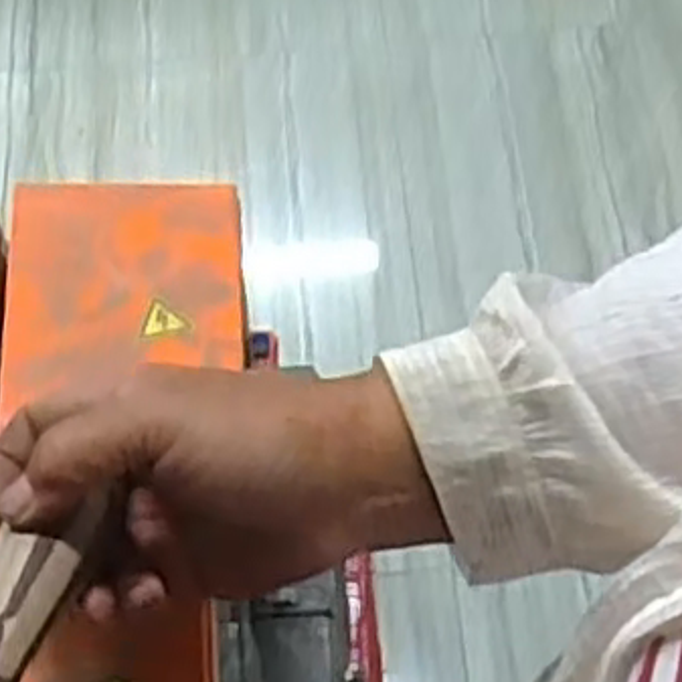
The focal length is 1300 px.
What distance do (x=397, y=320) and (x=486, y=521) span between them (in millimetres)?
1563

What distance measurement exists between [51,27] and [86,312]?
1.529 m

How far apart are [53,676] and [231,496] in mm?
110

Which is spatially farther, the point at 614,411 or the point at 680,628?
the point at 614,411

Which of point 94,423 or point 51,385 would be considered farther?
point 51,385

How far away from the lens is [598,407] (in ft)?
1.298

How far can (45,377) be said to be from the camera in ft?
1.765

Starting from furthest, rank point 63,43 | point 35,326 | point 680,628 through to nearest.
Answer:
1. point 63,43
2. point 35,326
3. point 680,628

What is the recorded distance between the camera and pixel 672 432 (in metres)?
0.399

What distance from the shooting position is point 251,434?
0.390 m

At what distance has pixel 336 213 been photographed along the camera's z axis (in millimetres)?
2238

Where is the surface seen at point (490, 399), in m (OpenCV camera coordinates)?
(0.046, 0.018, 0.399)

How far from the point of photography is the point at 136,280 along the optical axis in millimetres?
551

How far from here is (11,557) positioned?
39.4 cm

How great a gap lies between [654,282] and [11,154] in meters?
1.489

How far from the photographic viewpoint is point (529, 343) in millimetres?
395

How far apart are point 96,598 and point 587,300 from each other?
0.183 meters

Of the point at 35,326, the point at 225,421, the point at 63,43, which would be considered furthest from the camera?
the point at 63,43

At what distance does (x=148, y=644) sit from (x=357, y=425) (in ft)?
0.396

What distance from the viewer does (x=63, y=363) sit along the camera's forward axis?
0.535m

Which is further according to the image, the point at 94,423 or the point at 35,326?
the point at 35,326

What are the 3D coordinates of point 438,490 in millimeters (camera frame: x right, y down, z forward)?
(30, 47, 406)

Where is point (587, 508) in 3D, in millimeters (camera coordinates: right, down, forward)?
(76, 52, 401)
